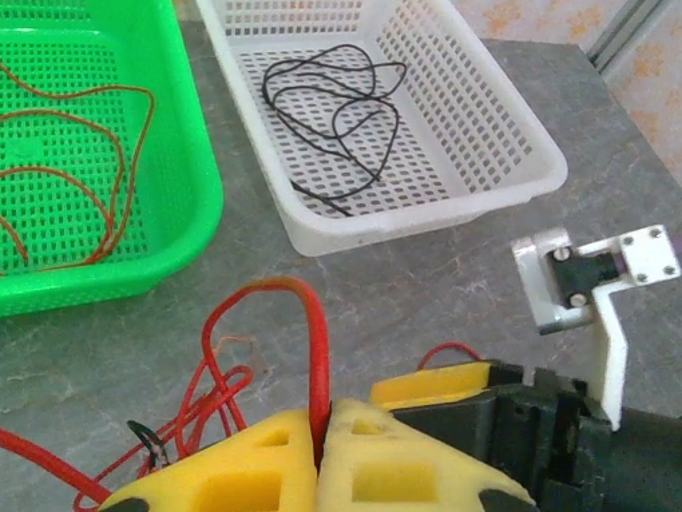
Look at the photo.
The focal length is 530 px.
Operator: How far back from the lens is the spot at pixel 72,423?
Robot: 13.5 in
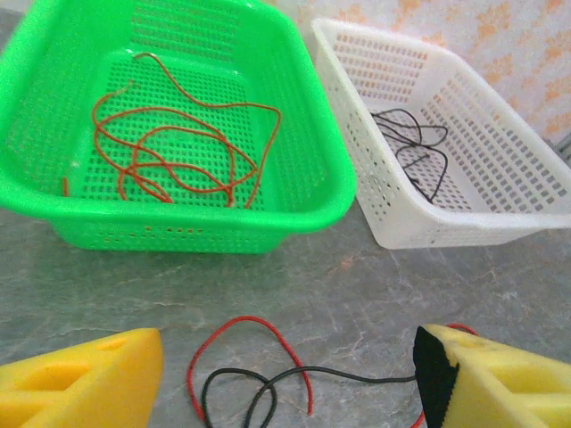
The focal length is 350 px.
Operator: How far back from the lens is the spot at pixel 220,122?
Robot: 16.7 in
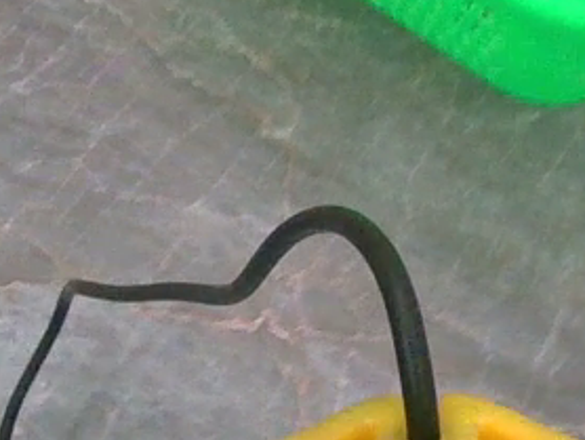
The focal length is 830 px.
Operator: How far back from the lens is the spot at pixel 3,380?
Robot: 10.4 in
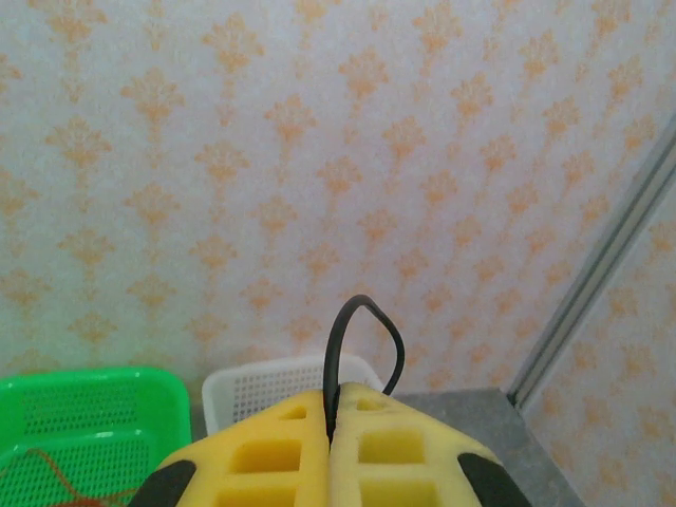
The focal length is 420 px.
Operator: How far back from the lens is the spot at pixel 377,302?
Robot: 25.5 in
